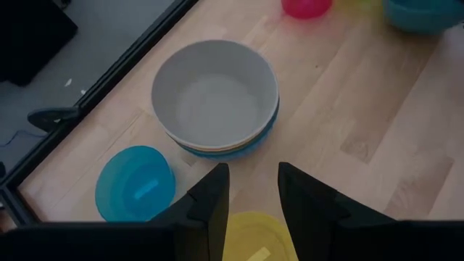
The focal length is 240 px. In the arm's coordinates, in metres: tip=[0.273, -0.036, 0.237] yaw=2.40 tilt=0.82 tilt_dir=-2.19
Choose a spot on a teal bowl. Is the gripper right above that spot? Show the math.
Teal bowl: at (421, 17)
Spot straight below the gripper: (264, 224)
Gap right in the picture ≈ 0.264 m
Gap up in the picture ≈ 0.293 m
Picture right, in the arm's axes = (cos(yaw), sin(yaw)) = (cos(2.40), sin(2.40)) = (-0.737, 0.675)
Picture up, in the arm's axes = (-sin(yaw), cos(yaw)) = (-0.675, -0.737)
Move = gap right * picture right + gap up * picture up = 0.264 * (-0.737, 0.675) + 0.293 * (-0.675, -0.737) = (-0.392, -0.038) m
Target = tip + move = (0.273, -0.036) + (-0.392, -0.038) = (-0.119, -0.074) m
Length of the move = sqrt((-0.392)^2 + (-0.038)^2) = 0.394 m
Lined up (within 0.02 m)? 0.394 >= 0.02, so no
